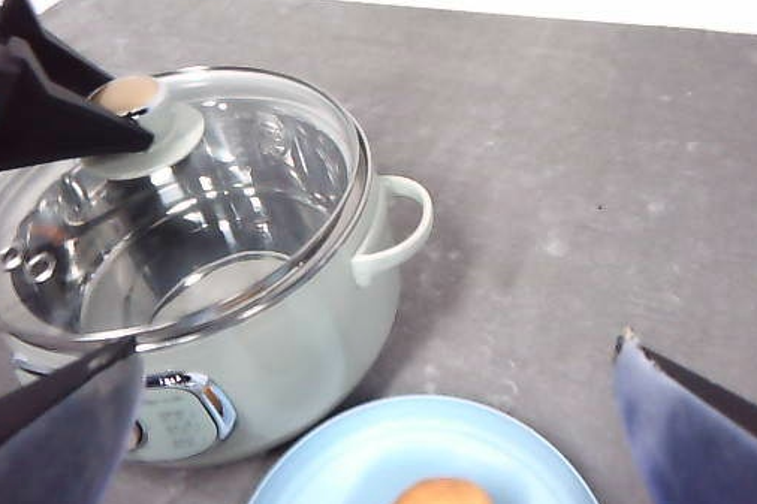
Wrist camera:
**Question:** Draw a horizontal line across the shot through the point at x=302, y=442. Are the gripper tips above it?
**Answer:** yes

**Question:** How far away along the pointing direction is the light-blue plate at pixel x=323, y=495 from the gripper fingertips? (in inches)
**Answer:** about 7.6 inches

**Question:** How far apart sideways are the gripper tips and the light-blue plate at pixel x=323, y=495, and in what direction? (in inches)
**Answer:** left by 1.3 inches

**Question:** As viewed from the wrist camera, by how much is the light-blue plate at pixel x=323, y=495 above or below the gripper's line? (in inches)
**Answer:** down by 8.5 inches

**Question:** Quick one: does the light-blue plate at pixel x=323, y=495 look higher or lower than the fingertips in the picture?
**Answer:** lower

